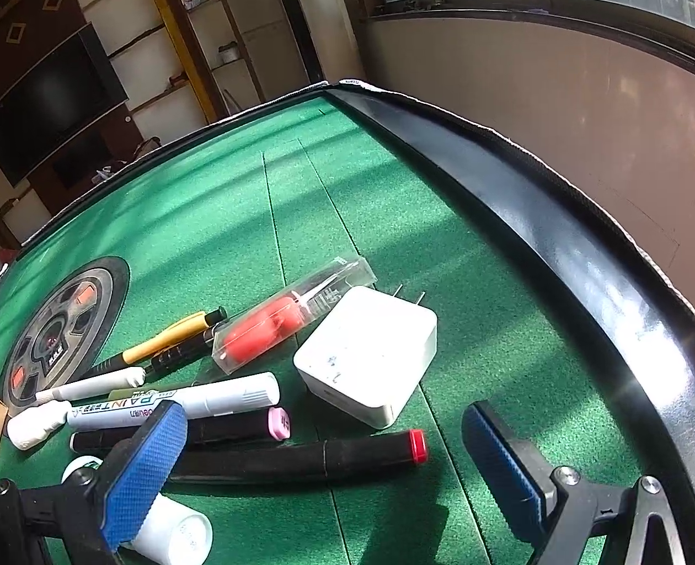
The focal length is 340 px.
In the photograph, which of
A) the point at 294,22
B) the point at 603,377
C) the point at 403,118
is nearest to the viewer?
the point at 603,377

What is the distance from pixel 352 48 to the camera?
1.633 meters

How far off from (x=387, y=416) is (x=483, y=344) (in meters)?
0.058

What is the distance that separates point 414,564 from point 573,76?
1.028 metres

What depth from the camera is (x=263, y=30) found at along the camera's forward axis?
1.617 m

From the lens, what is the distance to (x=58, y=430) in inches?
6.32

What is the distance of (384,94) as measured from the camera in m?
0.415

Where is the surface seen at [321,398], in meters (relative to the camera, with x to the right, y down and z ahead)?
(-0.011, 0.051, 0.143)

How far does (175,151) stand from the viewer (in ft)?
1.756

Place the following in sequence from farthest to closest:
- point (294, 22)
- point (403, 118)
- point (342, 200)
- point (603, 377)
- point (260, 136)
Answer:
point (294, 22), point (260, 136), point (403, 118), point (342, 200), point (603, 377)

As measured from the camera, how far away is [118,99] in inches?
63.64

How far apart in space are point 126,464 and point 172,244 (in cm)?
26.0

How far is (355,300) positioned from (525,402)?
0.286 feet

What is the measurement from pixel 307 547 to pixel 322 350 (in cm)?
8.1

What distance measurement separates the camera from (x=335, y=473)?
11.2 cm

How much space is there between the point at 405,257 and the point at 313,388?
9.7cm

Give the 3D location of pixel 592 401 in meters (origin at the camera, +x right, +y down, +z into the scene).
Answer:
(0.106, 0.048, 0.111)

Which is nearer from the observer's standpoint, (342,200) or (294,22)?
(342,200)

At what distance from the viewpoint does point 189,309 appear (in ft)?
0.700

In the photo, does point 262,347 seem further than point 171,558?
Yes

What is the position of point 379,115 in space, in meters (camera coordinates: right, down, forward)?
(0.040, -0.196, 0.364)

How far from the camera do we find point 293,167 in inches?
13.13

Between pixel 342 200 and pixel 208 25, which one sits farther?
pixel 208 25
